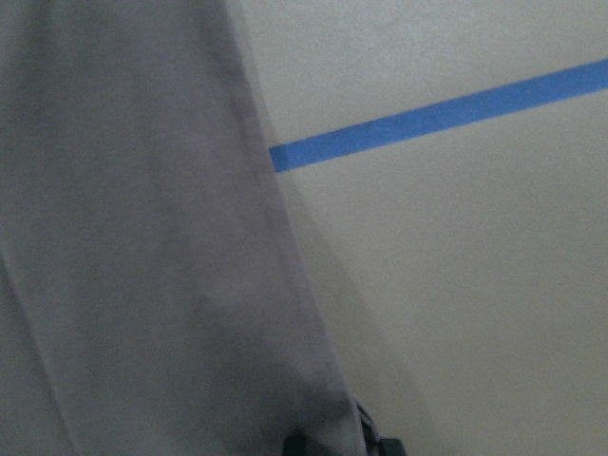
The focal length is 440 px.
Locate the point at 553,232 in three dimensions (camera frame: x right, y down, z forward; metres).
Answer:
(0.086, 0.002, 0.153)

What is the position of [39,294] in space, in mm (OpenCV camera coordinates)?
(-103, 26, 170)

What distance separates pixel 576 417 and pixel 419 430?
0.05m

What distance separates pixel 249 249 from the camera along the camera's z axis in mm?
162

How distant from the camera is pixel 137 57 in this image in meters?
0.17

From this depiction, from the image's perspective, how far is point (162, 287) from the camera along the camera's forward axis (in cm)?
16.3

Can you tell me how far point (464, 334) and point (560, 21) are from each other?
11.6cm

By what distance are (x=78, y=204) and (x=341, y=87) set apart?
0.11m

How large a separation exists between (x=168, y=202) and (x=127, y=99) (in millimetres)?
43

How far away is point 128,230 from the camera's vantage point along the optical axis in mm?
166

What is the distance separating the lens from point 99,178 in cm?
16.8

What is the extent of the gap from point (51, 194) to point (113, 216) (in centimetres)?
2.8

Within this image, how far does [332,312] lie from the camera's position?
16.2cm

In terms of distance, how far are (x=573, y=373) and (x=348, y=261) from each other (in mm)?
86

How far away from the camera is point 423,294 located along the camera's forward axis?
15.8 centimetres

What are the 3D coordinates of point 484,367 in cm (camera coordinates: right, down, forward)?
(6.3, 5.0, 15.5)

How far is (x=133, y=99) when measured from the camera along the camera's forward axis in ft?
0.55

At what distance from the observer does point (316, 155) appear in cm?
16.4
